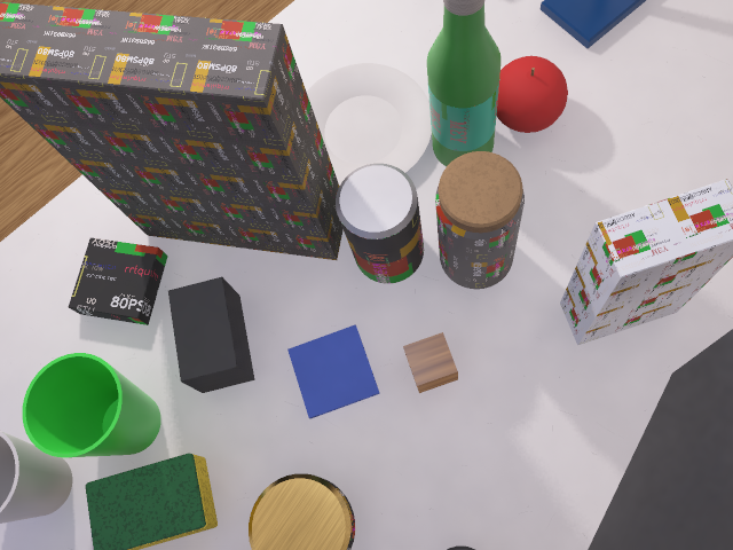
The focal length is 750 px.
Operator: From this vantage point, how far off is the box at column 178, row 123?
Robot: 0.494 m
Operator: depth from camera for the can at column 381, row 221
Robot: 0.586 m
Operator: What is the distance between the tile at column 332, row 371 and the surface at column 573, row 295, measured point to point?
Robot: 0.220 m
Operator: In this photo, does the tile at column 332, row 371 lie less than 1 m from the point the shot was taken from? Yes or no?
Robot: yes
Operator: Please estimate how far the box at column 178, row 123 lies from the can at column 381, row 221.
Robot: 0.175 m
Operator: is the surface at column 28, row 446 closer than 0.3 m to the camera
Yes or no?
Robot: no
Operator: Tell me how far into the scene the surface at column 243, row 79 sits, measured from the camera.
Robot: 0.450 m
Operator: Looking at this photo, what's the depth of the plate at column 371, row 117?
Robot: 0.752 m
